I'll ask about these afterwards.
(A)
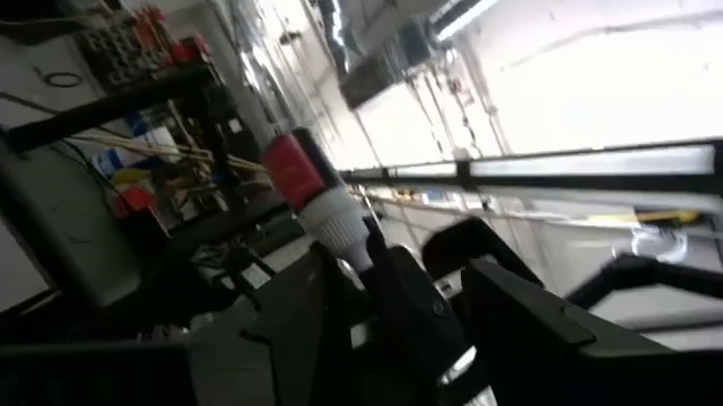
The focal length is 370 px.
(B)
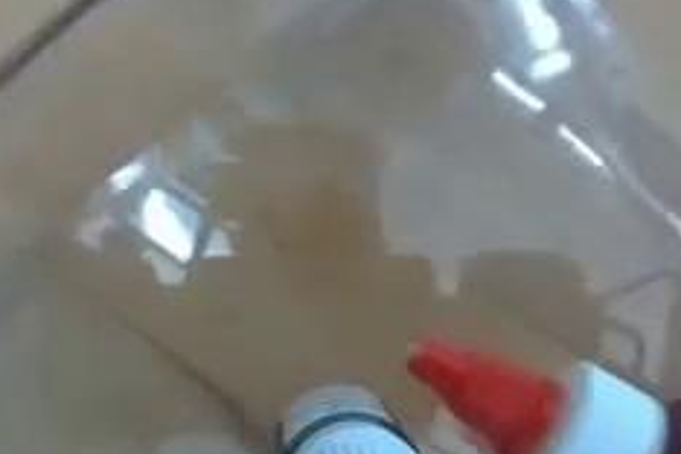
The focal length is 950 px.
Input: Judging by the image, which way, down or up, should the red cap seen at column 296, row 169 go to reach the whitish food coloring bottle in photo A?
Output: down
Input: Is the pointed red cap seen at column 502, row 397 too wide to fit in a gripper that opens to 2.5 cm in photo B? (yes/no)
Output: no
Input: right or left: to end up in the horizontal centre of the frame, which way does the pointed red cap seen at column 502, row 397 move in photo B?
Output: left
